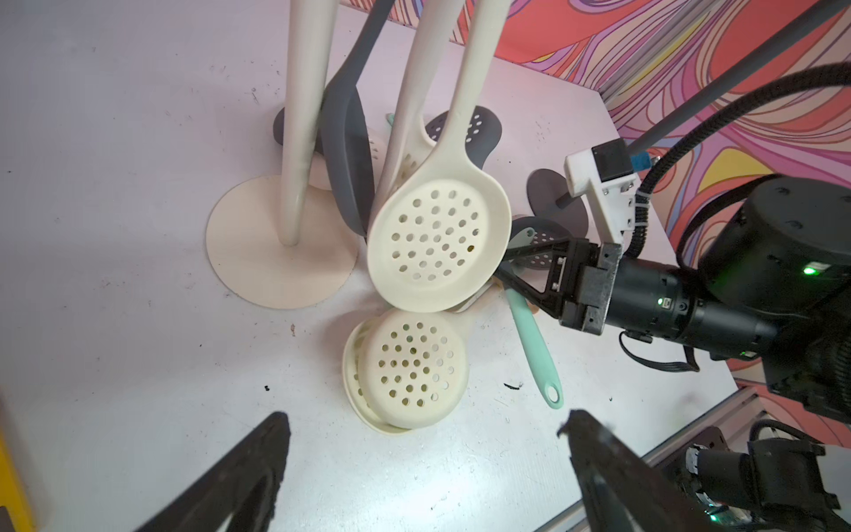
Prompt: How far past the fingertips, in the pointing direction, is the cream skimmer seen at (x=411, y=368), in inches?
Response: 5.0 in

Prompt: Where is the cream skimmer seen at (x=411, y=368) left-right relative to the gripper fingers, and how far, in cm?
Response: left 1.3 cm

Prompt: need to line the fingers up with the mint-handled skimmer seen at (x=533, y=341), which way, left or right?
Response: right

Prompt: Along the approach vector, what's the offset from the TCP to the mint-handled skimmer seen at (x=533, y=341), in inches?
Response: 6.0 in

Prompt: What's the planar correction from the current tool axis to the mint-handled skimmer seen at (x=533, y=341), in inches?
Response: right 3.9 in, then down 3.8 in

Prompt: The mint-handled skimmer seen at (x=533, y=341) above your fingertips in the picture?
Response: yes

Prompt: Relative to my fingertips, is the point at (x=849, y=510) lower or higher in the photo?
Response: lower

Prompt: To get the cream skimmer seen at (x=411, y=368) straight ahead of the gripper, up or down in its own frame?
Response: down

